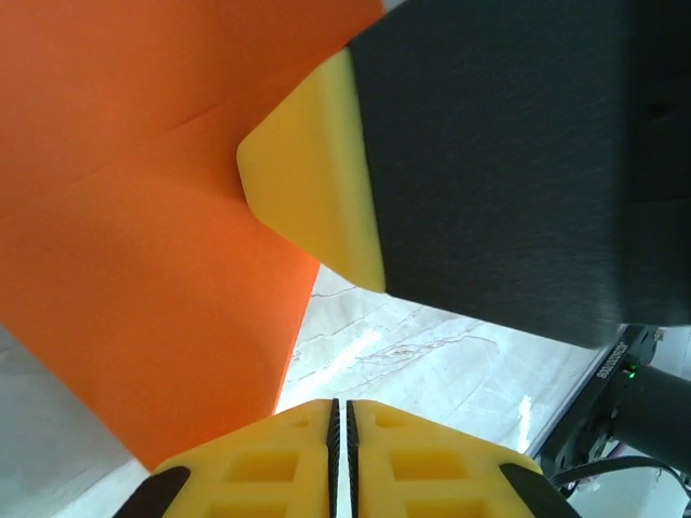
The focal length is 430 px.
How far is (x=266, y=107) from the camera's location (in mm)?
90

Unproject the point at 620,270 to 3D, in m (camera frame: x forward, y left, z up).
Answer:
(0.052, -0.035, -0.001)

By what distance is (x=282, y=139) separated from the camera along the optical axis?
70 millimetres

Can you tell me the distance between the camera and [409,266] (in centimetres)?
6.2

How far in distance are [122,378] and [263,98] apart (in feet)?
0.210

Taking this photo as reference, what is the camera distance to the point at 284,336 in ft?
0.357

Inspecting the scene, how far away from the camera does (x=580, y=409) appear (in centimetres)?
29.0

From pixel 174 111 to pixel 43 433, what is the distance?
64 millimetres

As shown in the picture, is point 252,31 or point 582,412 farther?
point 582,412

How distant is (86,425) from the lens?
0.270 feet

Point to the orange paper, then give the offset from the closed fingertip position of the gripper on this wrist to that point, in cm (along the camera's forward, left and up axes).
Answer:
(141, 216), offset (-1.4, 3.8, 4.3)

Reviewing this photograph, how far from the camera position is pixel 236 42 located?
83 mm

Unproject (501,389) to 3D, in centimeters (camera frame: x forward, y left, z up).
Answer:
(20.9, -8.0, -6.4)

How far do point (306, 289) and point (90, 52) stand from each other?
2.62 inches

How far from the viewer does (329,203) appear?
65 millimetres

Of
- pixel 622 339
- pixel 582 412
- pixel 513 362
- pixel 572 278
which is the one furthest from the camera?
pixel 622 339

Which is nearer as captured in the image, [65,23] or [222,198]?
[65,23]
